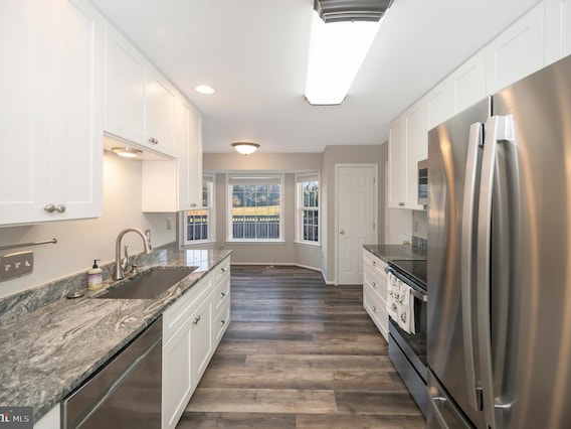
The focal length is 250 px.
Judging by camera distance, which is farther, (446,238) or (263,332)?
(263,332)

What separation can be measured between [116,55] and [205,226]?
456cm

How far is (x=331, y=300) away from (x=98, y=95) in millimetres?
3626

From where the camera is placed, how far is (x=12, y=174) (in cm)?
91

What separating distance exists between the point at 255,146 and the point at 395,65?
242 centimetres

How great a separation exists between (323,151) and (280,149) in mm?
875

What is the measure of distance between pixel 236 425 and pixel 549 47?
2.76m

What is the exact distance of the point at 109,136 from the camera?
142 cm

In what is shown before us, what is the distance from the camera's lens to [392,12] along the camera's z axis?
134 cm

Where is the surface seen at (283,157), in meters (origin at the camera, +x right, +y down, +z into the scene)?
(-0.03, -1.17, 5.13)

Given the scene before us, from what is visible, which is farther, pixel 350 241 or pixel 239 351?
pixel 350 241

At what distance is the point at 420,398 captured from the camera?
174 cm

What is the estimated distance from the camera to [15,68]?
0.91 metres

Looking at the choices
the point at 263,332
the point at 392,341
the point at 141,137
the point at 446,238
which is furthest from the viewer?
the point at 263,332

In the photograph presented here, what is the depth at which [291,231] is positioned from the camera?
19.7 feet

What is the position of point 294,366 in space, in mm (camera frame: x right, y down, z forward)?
(79, 1375, 2266)

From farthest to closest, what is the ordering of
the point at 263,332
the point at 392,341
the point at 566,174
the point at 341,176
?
the point at 341,176 > the point at 263,332 > the point at 392,341 > the point at 566,174

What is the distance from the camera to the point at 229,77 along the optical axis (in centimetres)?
202

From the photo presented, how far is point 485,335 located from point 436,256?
15.8 inches

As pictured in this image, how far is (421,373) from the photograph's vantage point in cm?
173

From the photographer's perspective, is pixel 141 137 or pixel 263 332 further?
pixel 263 332

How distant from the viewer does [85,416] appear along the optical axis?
2.67 feet

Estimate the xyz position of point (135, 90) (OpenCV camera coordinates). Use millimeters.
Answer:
(-983, -814, 1632)
